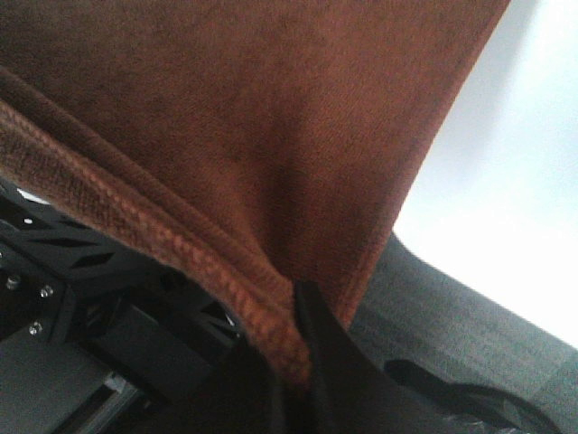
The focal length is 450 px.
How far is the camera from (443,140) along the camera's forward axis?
0.248 metres

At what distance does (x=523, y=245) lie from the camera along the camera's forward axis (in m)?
0.250

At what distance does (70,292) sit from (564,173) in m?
0.349

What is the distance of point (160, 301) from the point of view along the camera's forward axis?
0.459m

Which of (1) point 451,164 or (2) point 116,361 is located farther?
(2) point 116,361

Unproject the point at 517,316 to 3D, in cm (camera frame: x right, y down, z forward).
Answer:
(13.3, 6.7, 26.6)

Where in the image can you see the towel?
[270, 117]

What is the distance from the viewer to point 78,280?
0.371m

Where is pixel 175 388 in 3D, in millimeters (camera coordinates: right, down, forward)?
(-113, 186, 453)

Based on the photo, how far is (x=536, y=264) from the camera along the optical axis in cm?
25.1

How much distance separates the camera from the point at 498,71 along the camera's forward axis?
0.232 meters

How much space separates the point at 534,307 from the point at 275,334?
0.739ft

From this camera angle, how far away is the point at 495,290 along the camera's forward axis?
26.4cm

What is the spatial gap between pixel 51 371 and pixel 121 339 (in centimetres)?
6.8

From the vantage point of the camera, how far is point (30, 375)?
42.8cm

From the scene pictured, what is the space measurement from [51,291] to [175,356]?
0.138 m

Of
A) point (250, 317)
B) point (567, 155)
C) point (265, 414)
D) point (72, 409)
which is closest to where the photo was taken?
point (265, 414)

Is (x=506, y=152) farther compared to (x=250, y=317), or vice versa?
(x=506, y=152)
